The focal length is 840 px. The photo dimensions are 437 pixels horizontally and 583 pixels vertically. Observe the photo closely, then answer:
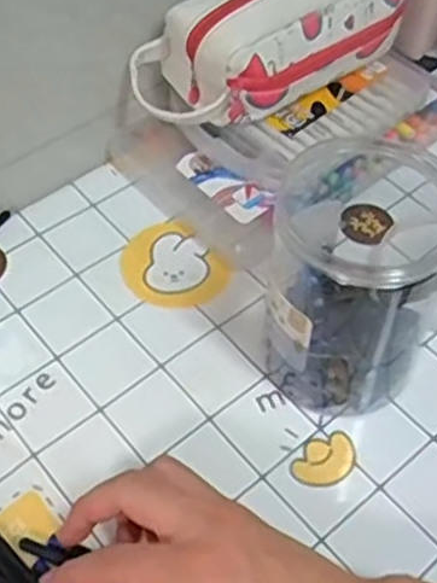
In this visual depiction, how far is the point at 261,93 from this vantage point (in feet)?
1.96

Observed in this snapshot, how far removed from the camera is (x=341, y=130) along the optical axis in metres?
0.63

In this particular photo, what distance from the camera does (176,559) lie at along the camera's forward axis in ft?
1.37

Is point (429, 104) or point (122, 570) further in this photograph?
point (429, 104)

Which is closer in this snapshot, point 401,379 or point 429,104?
point 401,379

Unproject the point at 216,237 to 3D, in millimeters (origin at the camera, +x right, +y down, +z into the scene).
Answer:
(-1, -40, 610)

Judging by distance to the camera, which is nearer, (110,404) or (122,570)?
(122,570)

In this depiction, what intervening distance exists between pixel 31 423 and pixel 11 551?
0.08 m

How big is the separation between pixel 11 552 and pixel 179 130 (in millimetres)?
327

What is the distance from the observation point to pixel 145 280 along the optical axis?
60.4 centimetres

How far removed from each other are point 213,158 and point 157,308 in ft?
0.42

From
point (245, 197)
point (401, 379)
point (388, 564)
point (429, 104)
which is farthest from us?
point (429, 104)

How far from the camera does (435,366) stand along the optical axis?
568mm

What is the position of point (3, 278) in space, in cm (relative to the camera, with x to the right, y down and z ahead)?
(-15.4, -1.0, 59.9)

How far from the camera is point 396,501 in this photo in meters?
0.51

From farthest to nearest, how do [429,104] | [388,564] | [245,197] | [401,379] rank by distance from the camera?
[429,104] → [245,197] → [401,379] → [388,564]

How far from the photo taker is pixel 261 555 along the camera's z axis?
42.3cm

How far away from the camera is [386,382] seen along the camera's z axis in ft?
1.82

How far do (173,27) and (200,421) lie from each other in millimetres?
283

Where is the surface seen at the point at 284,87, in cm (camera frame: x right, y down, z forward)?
(4.8, -14.8, 60.1)

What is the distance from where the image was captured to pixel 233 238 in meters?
0.60

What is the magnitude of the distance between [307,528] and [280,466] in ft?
0.13

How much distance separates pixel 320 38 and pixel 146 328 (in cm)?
24.8
